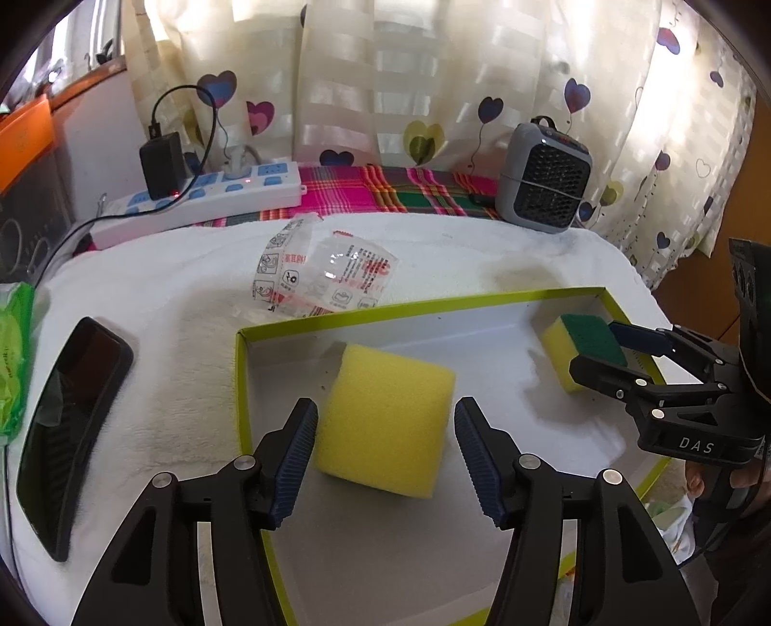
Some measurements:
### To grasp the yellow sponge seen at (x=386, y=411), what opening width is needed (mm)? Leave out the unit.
51

